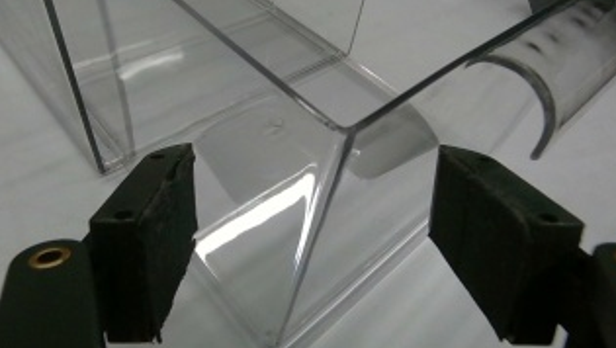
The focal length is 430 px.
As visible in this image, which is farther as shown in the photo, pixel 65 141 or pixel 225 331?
pixel 65 141

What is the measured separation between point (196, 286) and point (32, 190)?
0.266ft

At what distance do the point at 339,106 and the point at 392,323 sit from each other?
11.3 cm

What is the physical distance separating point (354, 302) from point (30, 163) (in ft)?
0.47

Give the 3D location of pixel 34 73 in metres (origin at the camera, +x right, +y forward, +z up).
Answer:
(-0.135, 0.197, 0.050)

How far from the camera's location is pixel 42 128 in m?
0.18

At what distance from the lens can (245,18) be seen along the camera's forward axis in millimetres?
266

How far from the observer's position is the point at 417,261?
17.1 centimetres

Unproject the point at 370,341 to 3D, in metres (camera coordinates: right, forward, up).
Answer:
(0.021, 0.148, -0.056)

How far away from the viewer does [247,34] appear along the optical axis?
255 millimetres

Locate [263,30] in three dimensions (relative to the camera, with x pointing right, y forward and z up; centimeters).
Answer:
(-2.8, 26.1, 9.0)

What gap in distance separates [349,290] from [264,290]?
1.24 inches

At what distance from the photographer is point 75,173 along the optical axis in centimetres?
17.0

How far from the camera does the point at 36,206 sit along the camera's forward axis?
0.16 metres

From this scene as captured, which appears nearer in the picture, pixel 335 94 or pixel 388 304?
pixel 388 304

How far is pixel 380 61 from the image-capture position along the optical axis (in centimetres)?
25.5

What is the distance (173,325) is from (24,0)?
11.8cm

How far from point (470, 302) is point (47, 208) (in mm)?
164

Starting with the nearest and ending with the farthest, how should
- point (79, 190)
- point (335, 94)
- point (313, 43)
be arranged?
point (79, 190)
point (335, 94)
point (313, 43)

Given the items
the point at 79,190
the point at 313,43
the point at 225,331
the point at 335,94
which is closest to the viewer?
the point at 225,331

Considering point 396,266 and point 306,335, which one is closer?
point 306,335

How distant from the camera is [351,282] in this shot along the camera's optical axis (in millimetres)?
159

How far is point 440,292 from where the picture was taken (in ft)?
0.54
